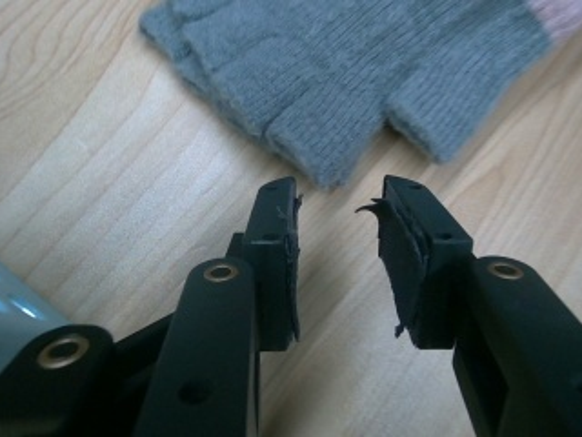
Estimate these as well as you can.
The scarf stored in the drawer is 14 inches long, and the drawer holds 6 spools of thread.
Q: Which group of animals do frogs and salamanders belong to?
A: Amphibians
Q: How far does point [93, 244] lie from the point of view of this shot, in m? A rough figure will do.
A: 0.12 m.
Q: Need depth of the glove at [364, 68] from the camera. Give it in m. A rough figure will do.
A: 0.14 m.
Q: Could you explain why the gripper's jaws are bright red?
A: The gripper's jaws are not red; they are black.
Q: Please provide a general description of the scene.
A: A dark two-jawed gripper reaches over a pale surface with wood grain, its jaws held apart. Ahead of it lies grey knitwear resembling a fingerless glove, with a bit of pink at the upper right. Part of a shiny, light blue object is visible at the left edge.
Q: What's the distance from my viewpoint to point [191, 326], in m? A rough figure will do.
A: 0.06 m.
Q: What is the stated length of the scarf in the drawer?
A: 14 inches
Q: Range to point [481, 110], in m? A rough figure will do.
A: 0.13 m.
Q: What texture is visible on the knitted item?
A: The knitted item has a ribbed texture with fine parallel ridges.
